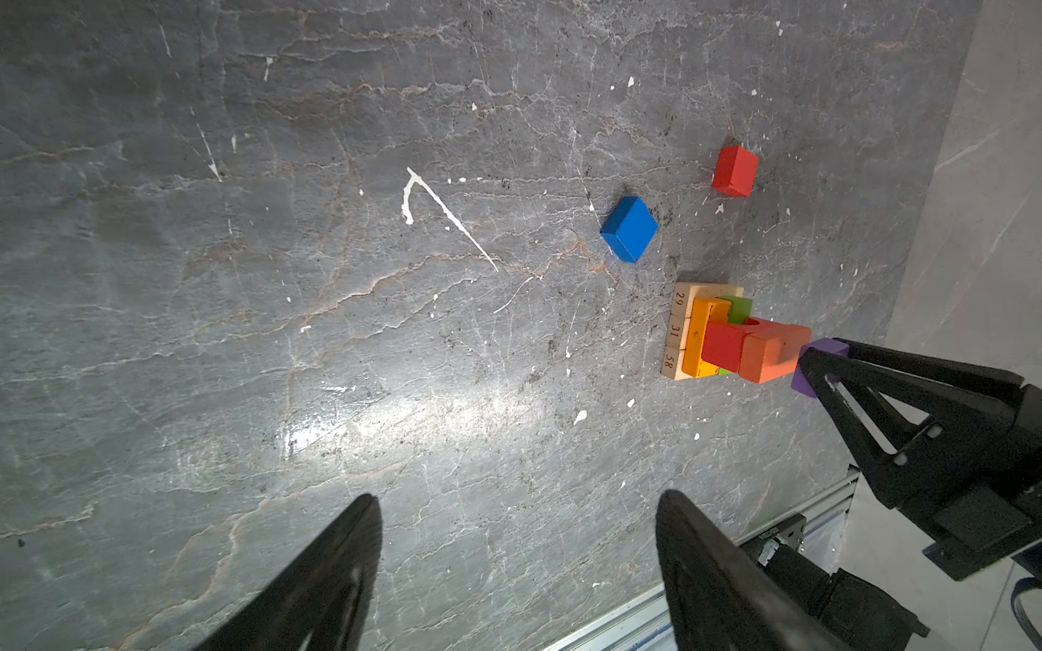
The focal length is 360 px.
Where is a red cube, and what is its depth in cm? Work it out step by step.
Pixel: (734, 171)
Opposite edges: (716, 166), (755, 176)
Span in pixels = sqrt((755 - 716)^2 + (176 - 166)^2) = 40 px
Actual span: about 3.3 cm
Depth = focal length * actual span / span in pixels = 360 * 3.3 / 40 = 29.7 cm
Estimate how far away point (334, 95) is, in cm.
15.8
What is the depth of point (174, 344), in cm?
14.9
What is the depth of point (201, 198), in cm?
14.4
